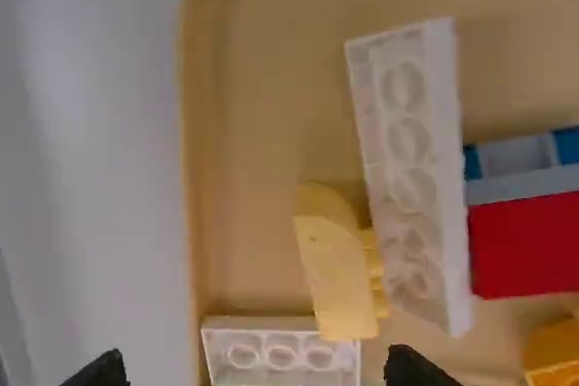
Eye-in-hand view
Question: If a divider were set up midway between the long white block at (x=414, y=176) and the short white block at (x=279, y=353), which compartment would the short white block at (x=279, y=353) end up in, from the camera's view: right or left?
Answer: Left.

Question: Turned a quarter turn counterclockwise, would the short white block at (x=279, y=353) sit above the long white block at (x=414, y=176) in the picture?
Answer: No.

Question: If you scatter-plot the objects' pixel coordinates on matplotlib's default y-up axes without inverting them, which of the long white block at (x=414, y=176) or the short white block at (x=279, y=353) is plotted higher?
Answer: The short white block.

